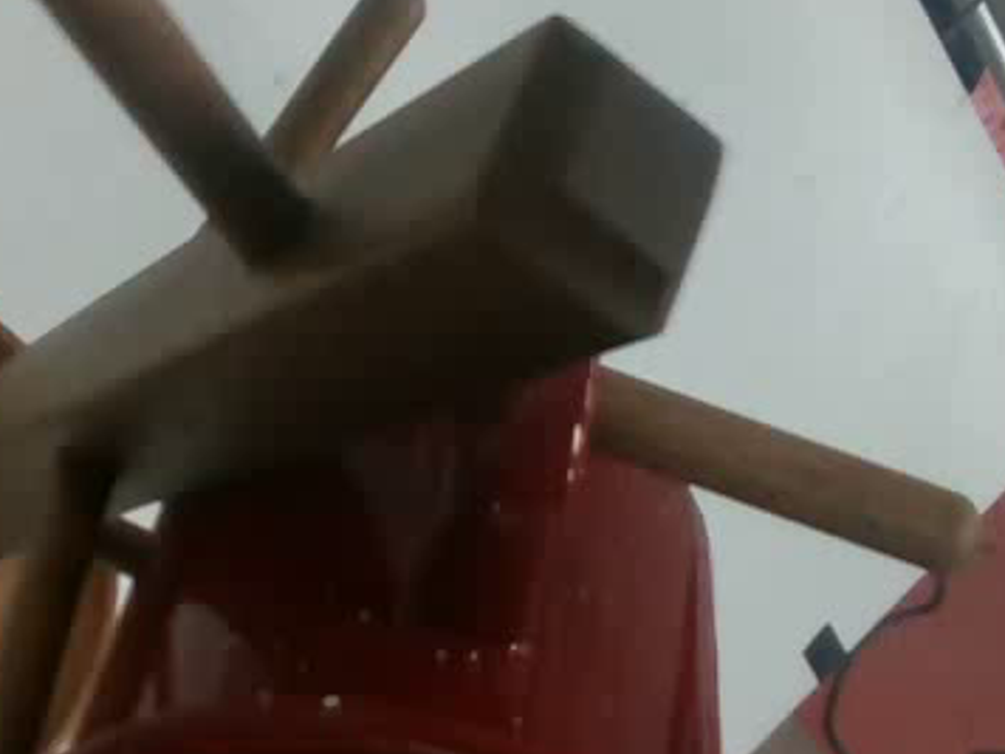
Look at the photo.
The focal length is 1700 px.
Give me the longest visible dimension of the peg. Answer in a sentence.
Tip to tip, the peg measures about 4.3 cm.
Given the wooden mug tree and the red mug, return the one closer to the camera. Answer in a sentence.
Of the wooden mug tree and the red mug, the lower depth value goes to the wooden mug tree.
